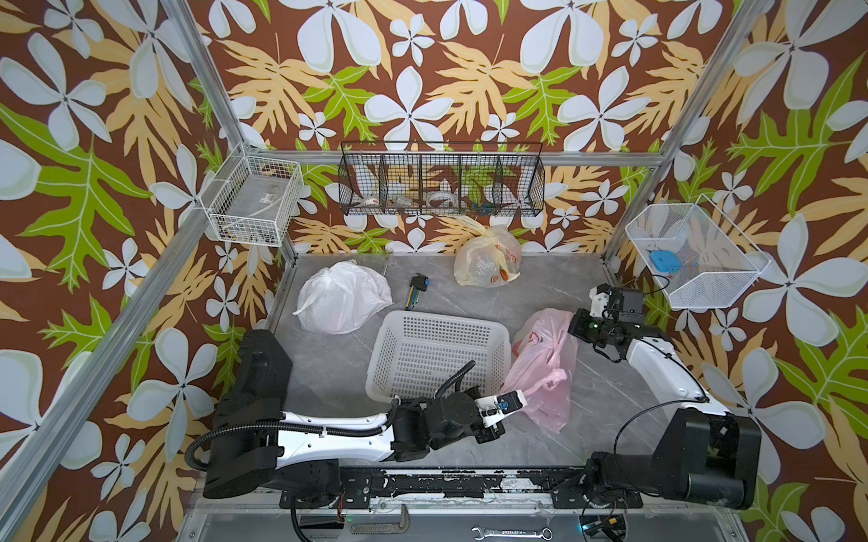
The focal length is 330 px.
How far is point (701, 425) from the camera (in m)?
0.423
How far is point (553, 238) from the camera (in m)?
1.214
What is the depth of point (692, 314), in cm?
85.7
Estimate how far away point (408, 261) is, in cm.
124.4
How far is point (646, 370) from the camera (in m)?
0.560
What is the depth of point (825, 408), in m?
0.555
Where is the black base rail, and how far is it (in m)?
(562, 488), 0.741 m
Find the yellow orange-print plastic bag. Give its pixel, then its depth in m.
(491, 259), 1.068 m
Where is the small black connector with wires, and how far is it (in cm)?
(418, 284), 112.4 cm
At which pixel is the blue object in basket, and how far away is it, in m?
(665, 260), 0.847 m
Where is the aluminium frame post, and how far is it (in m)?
(644, 199), 1.048 m
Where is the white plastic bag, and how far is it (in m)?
(359, 294), 0.966 m
